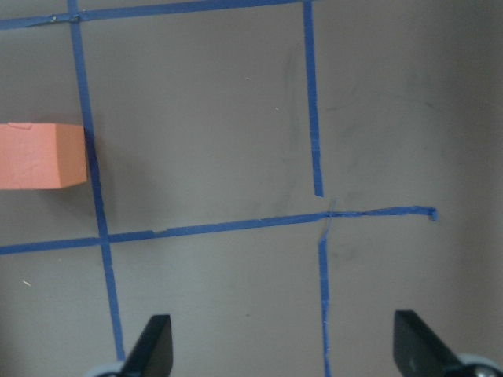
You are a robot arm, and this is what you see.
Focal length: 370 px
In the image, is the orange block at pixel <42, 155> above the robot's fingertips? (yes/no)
Yes.

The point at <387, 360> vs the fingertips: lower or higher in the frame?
In the frame, the point at <387, 360> appears lower than the fingertips.

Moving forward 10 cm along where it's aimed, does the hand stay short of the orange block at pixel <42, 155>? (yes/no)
yes

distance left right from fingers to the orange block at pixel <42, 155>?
About 20.8 cm left, I think.

